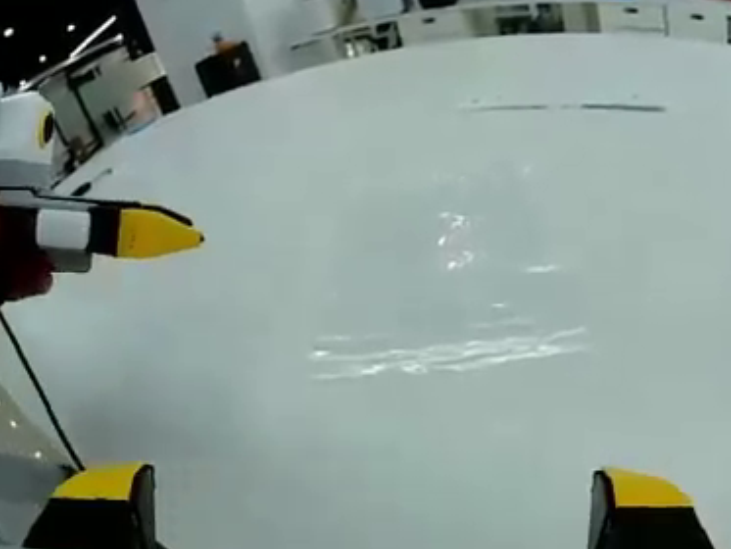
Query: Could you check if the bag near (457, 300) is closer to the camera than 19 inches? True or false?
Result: True.
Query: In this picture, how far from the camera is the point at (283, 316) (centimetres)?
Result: 30.5 centimetres.
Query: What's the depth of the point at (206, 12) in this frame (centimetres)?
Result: 226.2 centimetres.
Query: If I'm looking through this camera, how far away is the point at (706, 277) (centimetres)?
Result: 21.0 centimetres.
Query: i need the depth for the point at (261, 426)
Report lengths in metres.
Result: 0.232 metres.
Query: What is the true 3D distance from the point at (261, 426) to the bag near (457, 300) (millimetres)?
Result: 148 millimetres.
